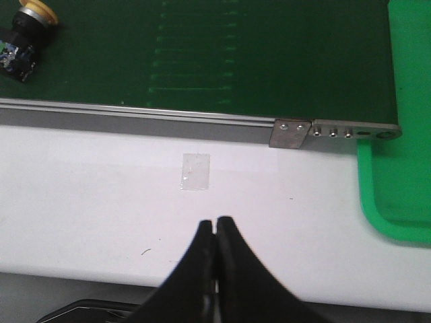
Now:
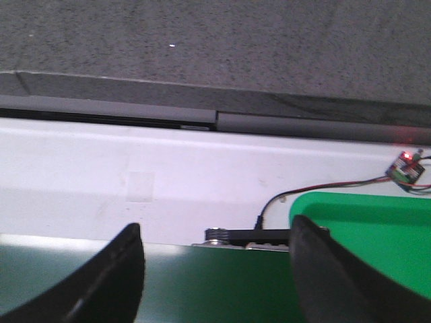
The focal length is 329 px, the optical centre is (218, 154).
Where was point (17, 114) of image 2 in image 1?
out of view
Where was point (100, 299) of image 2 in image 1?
on the gripper
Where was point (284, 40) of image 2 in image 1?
out of view
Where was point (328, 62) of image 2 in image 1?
out of view
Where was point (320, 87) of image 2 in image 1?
out of view
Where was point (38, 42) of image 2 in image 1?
out of view
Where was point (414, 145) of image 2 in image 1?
out of view
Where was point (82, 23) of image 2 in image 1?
out of view
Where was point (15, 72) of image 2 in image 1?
out of view
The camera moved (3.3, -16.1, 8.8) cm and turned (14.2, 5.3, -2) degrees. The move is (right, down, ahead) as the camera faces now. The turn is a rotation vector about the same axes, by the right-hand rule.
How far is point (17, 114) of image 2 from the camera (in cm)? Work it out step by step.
Same point in image 1: out of view, so can't triangulate
Estimated depth: about 44.4 cm
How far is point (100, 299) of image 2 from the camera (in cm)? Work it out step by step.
Same point in image 1: it moves with the camera, so can't triangulate
Estimated depth: about 7.6 cm
